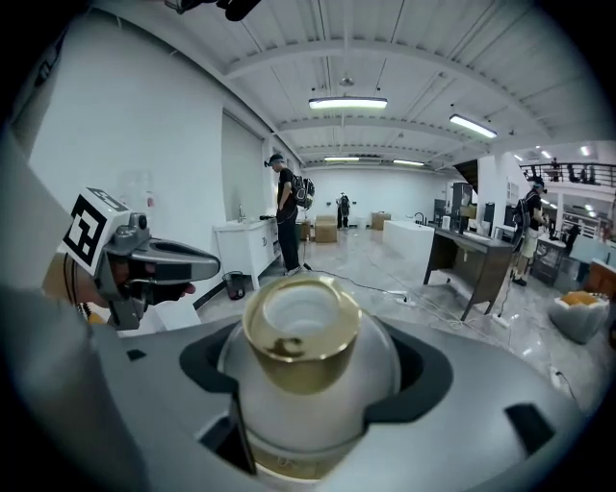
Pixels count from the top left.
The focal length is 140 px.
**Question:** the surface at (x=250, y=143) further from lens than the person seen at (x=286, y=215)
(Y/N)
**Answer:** Y

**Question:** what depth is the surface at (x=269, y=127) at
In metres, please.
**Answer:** It's about 2.78 m away.

